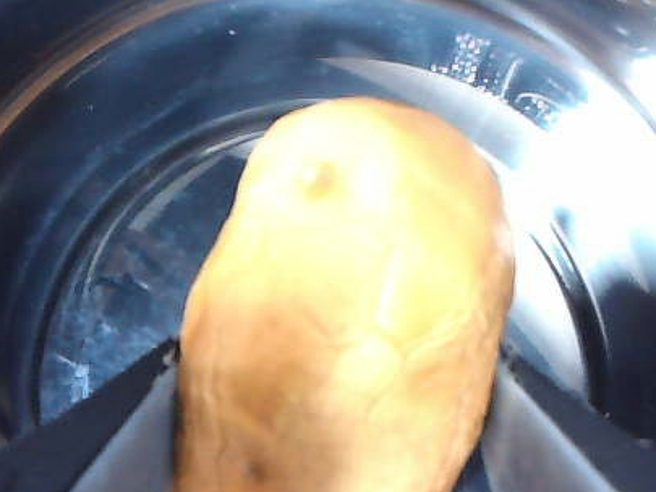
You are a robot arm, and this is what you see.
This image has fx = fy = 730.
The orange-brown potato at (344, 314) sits 99 mm from the camera.
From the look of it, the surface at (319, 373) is 99 mm from the camera.
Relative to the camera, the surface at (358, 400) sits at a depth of 99 mm.
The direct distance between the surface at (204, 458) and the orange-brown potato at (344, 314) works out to 31 mm.
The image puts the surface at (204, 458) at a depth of 108 mm.
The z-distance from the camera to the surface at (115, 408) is 102 mm.
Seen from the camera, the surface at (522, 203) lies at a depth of 166 mm.
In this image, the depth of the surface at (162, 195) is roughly 177 mm.
